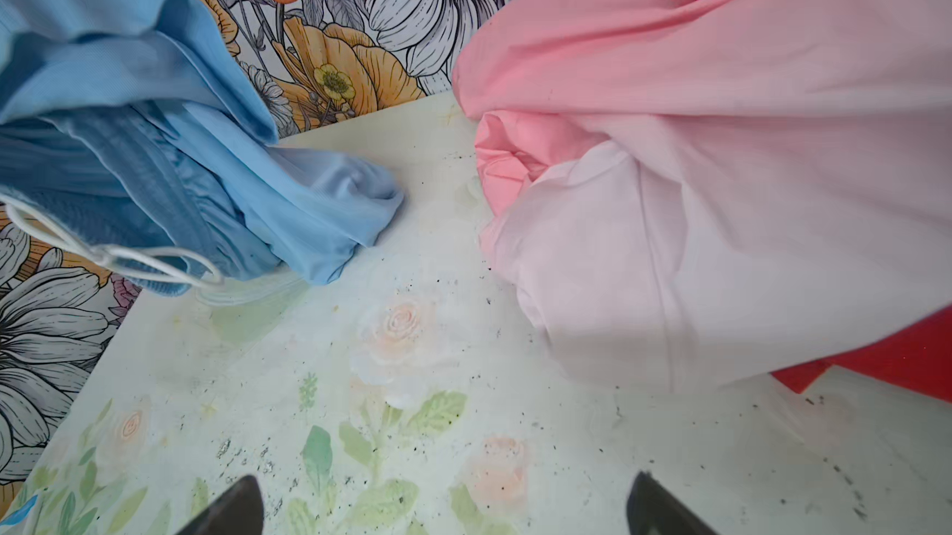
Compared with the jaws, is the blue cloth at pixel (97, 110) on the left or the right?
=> Left, that's it.
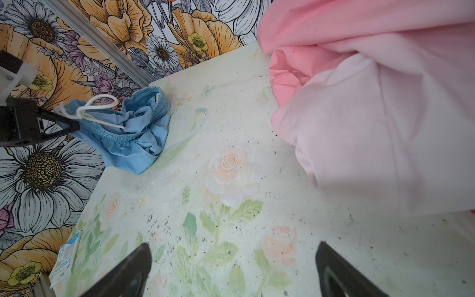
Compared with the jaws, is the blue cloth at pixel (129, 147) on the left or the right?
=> Left, that's it.
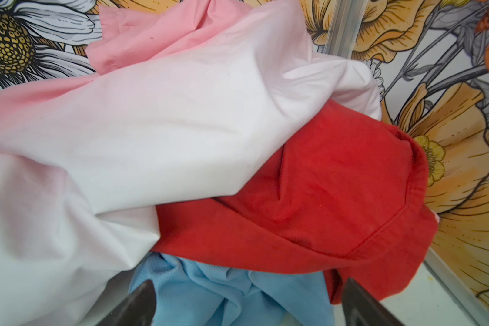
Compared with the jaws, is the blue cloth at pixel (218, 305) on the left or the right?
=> Left, that's it.
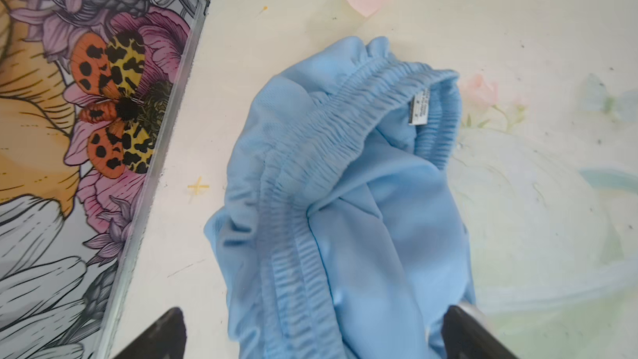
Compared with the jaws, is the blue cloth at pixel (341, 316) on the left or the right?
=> Right, that's it.
